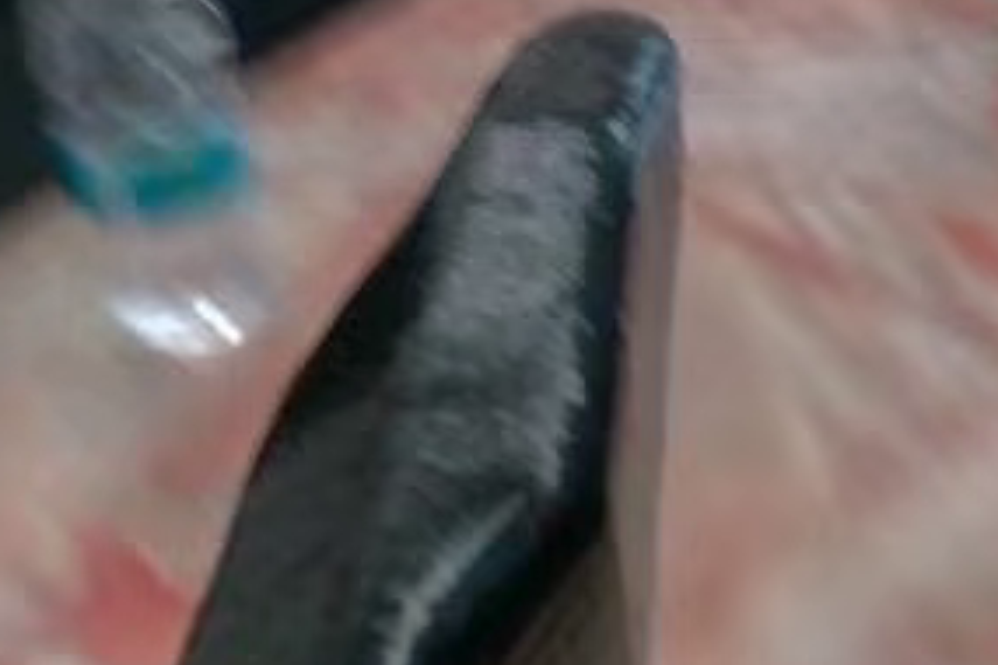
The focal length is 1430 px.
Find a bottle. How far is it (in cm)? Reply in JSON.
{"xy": [131, 54], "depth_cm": 40.5}
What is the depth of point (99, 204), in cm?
41.3
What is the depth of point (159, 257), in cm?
41.8
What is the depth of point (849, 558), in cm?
32.8
